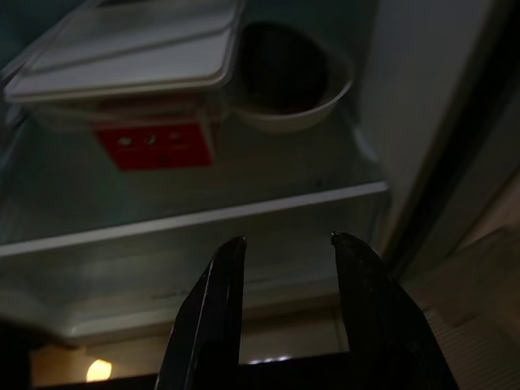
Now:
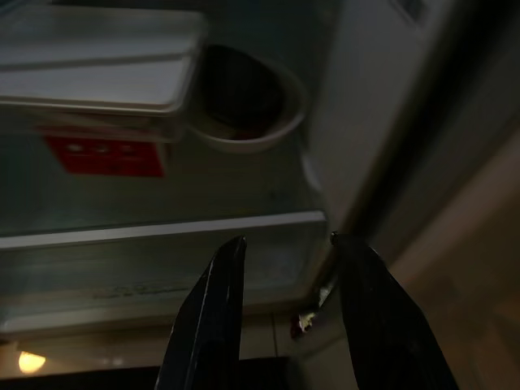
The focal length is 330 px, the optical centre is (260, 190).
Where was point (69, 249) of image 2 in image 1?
[127, 241]
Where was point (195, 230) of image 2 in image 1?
[249, 211]
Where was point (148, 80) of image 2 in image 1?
[190, 58]
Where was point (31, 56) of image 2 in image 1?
[79, 54]
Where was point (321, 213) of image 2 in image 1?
[381, 183]
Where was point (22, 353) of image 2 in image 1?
[92, 359]
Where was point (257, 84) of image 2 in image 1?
[298, 59]
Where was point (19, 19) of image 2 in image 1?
[67, 27]
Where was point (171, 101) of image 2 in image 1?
[218, 71]
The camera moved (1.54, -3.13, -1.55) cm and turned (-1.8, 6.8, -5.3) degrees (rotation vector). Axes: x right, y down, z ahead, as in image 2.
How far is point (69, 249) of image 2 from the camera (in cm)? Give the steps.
Same point in image 1: (127, 241)
Lens distortion: small
With the camera's turn undone = (127, 241) rotated by (1.8, -6.8, 5.3) degrees = (76, 218)
Shift in y = 218 - 249 = -31 px
Pixels from centre = 218 - 190 = 28 px
Depth = (focal length · move down - pixels from centre · move ahead) / shift = (330 · (-3.13) - 28 · (-1.55)) / (-31) = (-1032.9 - (-43.4)) / (-31) = -989.5 / (-31) = 31.9 cm
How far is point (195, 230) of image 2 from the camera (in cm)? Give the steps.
Same point in image 1: (249, 211)
Lens distortion: small
With the camera's turn undone = (249, 211) rotated by (1.8, -6.8, 5.3) degrees = (208, 198)
Shift in y = 198 - 230 = -32 px
Pixels from centre = 198 - 190 = 8 px
Depth = (focal length · move down - pixels from centre · move ahead) / shift = (330 · (-3.13) - 8 · (-1.55)) / (-32) = (-1032.9 - (-12.4)) / (-32) = -1020.5 / (-32) = 31.9 cm
